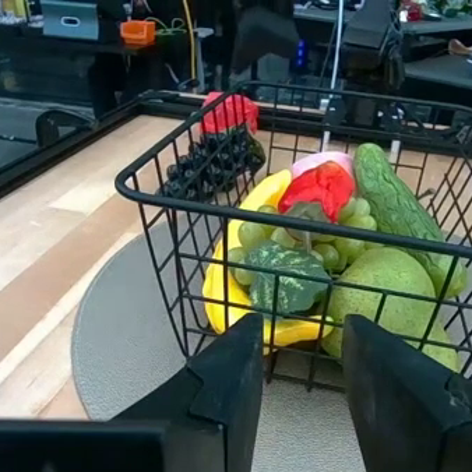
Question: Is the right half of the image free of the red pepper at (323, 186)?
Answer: no

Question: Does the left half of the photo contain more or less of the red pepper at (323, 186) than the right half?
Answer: less

